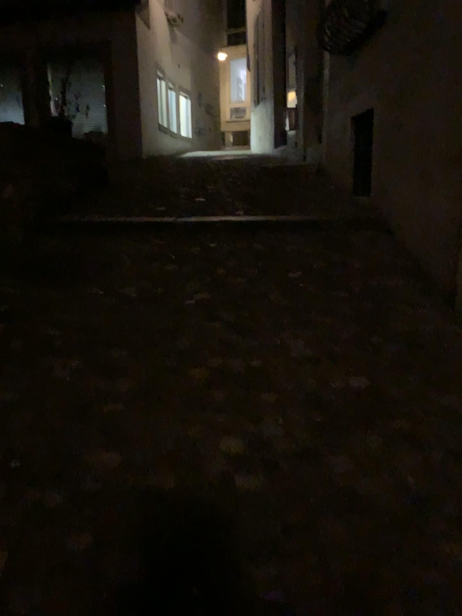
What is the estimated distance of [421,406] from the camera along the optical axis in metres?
1.98

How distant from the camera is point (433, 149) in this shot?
9.66ft

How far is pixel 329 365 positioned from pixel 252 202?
2879mm

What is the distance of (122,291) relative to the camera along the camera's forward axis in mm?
3016

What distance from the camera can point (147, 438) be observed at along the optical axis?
1.85 meters

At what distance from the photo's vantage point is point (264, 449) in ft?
5.93

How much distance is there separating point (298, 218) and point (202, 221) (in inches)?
32.1

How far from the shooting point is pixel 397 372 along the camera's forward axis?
2.19 meters

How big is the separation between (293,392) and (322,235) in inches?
82.1

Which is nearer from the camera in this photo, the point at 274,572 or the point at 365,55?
the point at 274,572

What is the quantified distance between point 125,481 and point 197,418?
1.28 feet

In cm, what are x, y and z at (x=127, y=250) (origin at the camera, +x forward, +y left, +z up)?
(370, 74, 37)

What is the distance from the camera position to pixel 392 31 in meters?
3.79

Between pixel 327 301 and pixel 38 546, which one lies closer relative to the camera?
pixel 38 546

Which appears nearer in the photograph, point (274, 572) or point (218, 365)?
point (274, 572)

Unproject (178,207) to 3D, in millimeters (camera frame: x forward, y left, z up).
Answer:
(4734, 479, 870)

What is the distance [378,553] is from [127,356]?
135 cm

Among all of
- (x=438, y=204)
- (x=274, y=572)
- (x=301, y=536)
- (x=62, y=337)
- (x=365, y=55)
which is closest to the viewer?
(x=274, y=572)

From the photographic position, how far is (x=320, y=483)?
5.45 feet

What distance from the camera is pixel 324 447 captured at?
5.94 ft

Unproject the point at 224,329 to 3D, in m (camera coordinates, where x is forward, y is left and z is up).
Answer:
(2.60, 0.03, -0.14)

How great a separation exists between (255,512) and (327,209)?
3.48m

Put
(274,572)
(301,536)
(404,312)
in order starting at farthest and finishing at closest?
1. (404,312)
2. (301,536)
3. (274,572)
